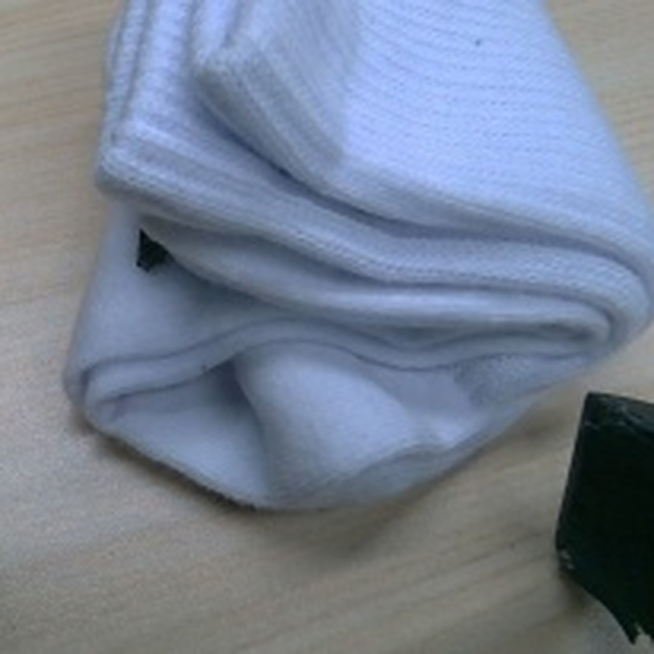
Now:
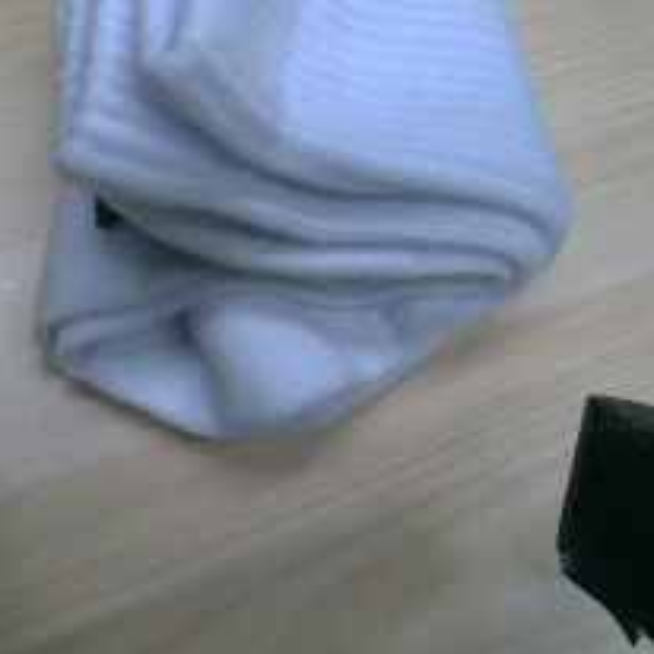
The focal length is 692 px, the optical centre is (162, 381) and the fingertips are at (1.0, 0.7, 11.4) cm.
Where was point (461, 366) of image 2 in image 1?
[552, 441]
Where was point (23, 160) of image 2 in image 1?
[68, 215]
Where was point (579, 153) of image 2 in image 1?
out of view
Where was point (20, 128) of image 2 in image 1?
[67, 186]
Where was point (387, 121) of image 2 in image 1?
[459, 156]
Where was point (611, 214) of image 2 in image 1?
out of view
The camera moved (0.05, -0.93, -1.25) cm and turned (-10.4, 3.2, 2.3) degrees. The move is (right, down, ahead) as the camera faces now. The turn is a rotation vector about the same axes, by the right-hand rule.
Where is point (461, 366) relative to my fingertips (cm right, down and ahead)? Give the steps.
Same point in image 1: (552, 441)
Lens distortion: small
Corrected for the turn = (552, 441) rotated by (10.4, -3.2, -2.3) degrees = (503, 301)
Parallax in y = 301 - 366 = -65 px
Pixels from centre = 301 - 381 = -80 px
Depth = (focal length · move down - pixels from centre · move ahead) / parallax = (692 · (-0.93) - (-80) · (-1.25)) / (-65) = (-643.56 - 100) / (-65) = -743.56 / (-65) = 11.4 cm
Right of the camera = (x - centre x) · depth / focal length = (461 - 162) · 11.4 / 692 = 4.9 cm
Down from the camera = (y - centre y) · depth / focal length = (366 - 381) · 11.4 / 692 = -0.2 cm
From the fingertips = (right, down, depth) - fingertips = (4.9, -0.2, 11.4) - (1.0, 0.7, 11.4) = (3.9, -0.9, 0.0) cm
Between the fingers? maybe
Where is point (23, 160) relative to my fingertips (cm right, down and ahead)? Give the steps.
Same point in image 1: (68, 215)
Lens distortion: small
Corrected for the turn = (68, 215) rotated by (10.4, -3.2, -2.3) degrees = (11, 77)
Parallax in y = 77 - 160 = -83 px
Pixels from centre = 77 - 381 = -304 px
Depth = (focal length · move down - pixels from centre · move ahead) / parallax = (692 · (-0.93) - (-304) · (-1.25)) / (-83) = (-643.56 - 380) / (-83) = -1023.56 / (-83) = 12.3 cm
Right of the camera = (x - centre x) · depth / focal length = (23 - 162) · 12.3 / 692 = -2.5 cm
Down from the camera = (y - centre y) · depth / focal length = (160 - 381) · 12.3 / 692 = -3.9 cm
From the fingertips = (right, down, depth) - fingertips = (-2.5, -3.9, 12.3) - (1.0, 0.7, 11.4) = (-3.5, -4.6, 0.9) cm
Between the fingers? no
